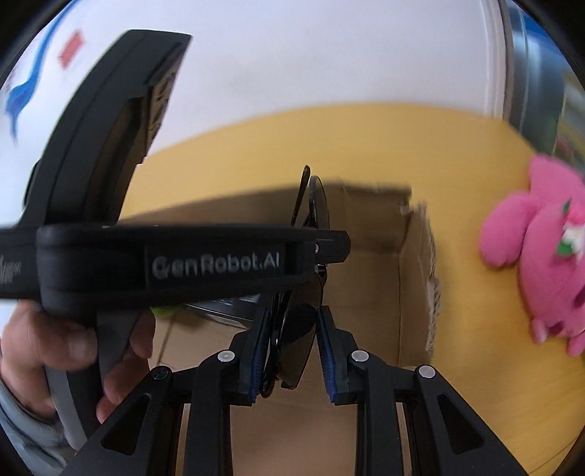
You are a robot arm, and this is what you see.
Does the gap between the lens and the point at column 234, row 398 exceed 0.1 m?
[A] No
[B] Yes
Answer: A
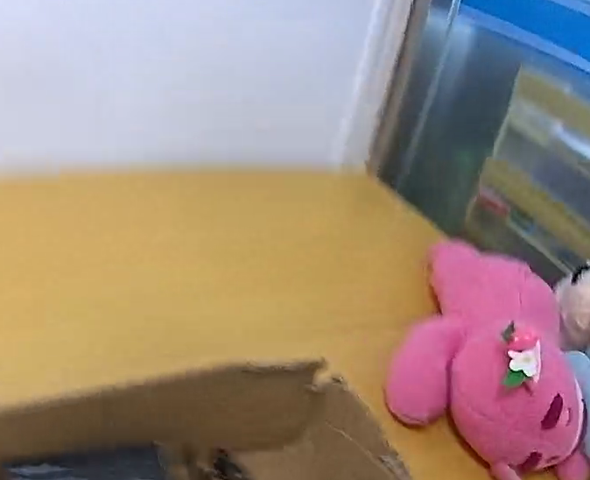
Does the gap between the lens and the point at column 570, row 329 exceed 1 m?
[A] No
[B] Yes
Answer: A
